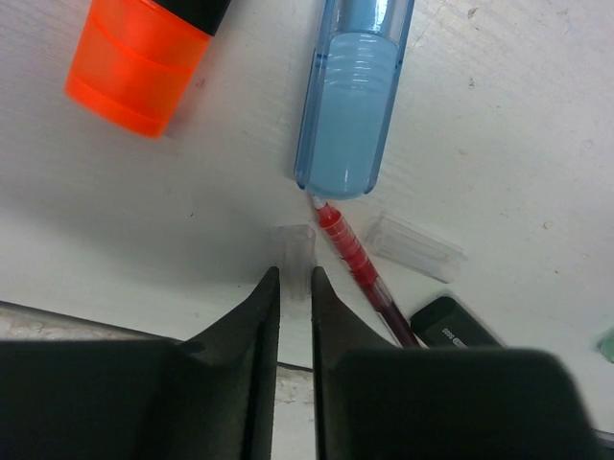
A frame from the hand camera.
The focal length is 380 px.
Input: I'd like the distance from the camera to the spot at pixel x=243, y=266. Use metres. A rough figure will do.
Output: About 0.15 m.
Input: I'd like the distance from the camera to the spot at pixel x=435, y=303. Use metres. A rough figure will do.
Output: About 0.17 m.
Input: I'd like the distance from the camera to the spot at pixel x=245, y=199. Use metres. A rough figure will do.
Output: About 0.13 m.
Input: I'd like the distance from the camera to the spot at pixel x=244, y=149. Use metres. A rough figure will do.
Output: About 0.12 m.
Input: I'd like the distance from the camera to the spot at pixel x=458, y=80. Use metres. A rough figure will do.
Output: About 0.12 m.
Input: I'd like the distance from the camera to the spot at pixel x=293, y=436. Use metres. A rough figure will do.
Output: About 0.21 m.
